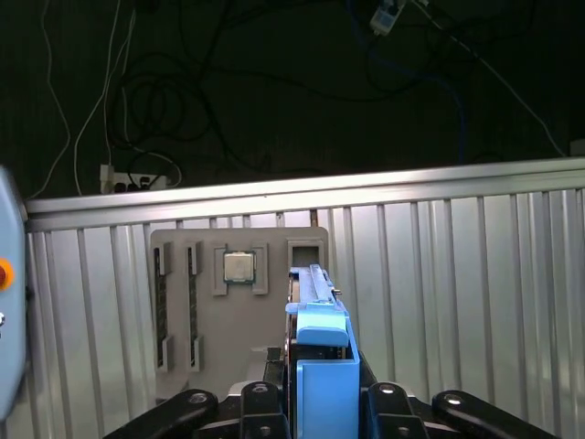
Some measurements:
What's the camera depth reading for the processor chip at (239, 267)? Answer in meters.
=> around 0.41 meters
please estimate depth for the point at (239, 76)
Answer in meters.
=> around 1.26 meters
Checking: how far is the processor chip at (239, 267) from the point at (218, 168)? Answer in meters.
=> around 0.91 meters
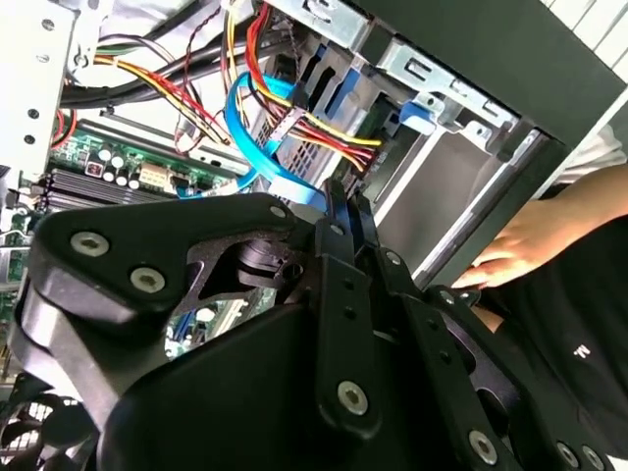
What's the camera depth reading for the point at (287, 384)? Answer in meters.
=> around 0.07 meters
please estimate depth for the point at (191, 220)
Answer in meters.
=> around 0.09 meters
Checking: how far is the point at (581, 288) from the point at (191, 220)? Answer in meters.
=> around 0.70 meters
